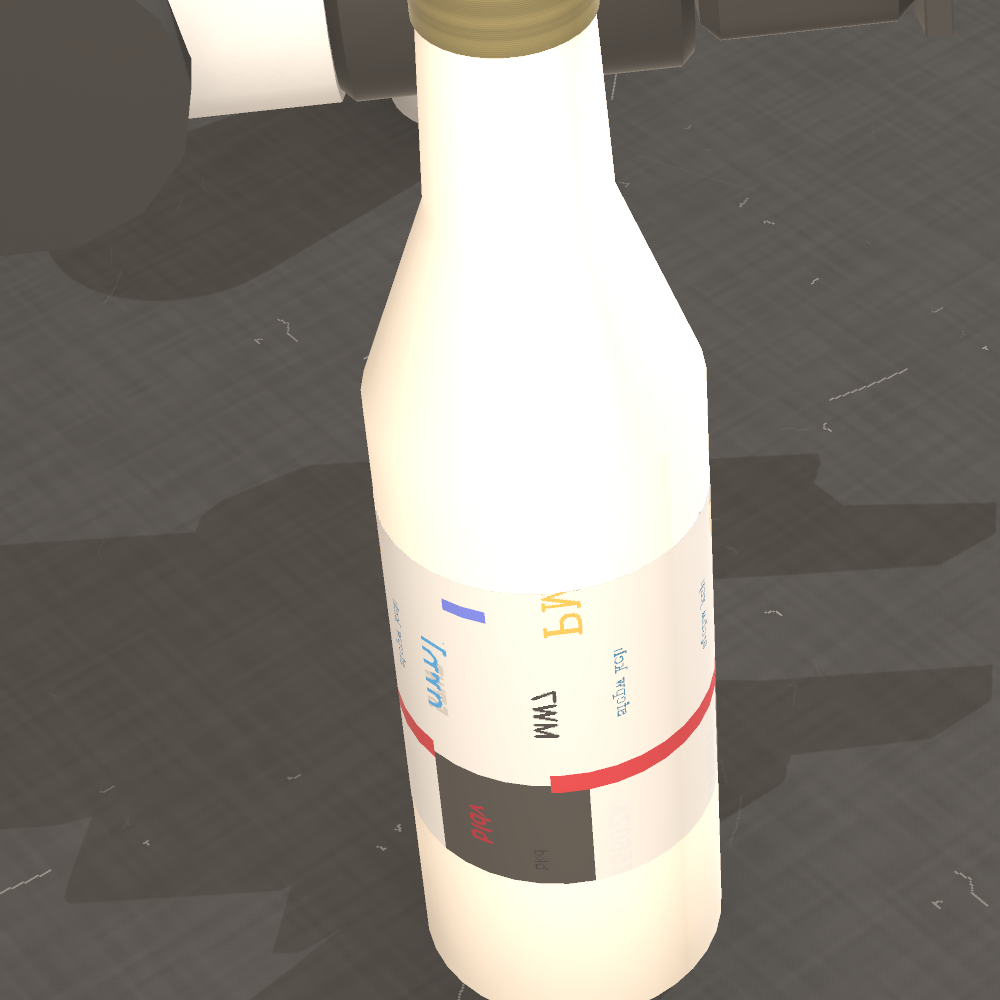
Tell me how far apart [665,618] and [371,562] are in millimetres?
173

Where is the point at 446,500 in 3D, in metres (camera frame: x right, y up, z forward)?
(-0.009, 0.000, 0.511)

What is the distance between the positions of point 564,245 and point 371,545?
0.730 feet

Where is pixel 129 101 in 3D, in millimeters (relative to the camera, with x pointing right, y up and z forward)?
(-79, 84, 645)

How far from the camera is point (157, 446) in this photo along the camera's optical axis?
2.408 ft

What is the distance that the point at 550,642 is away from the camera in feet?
1.729

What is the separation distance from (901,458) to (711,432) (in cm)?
4.6

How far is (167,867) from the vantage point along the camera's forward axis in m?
0.633

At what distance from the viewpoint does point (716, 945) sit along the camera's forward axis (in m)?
0.607

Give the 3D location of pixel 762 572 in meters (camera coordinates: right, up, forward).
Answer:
(0.059, -0.016, 0.687)

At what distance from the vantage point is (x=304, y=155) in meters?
0.820

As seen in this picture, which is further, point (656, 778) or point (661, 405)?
point (656, 778)

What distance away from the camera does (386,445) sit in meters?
0.515

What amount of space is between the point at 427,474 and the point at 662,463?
1.56 inches

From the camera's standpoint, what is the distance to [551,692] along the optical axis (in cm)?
53.5

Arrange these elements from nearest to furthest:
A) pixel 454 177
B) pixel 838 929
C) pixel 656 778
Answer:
pixel 454 177 < pixel 656 778 < pixel 838 929

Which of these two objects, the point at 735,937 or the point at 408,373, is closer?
the point at 408,373

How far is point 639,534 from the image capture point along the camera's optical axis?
51.8cm

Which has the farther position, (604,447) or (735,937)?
(735,937)

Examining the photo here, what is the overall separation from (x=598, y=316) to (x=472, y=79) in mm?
49

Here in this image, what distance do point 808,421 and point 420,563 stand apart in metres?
0.218

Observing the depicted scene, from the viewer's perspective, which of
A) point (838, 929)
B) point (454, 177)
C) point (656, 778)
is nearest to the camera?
point (454, 177)

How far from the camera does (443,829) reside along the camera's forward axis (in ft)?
1.885
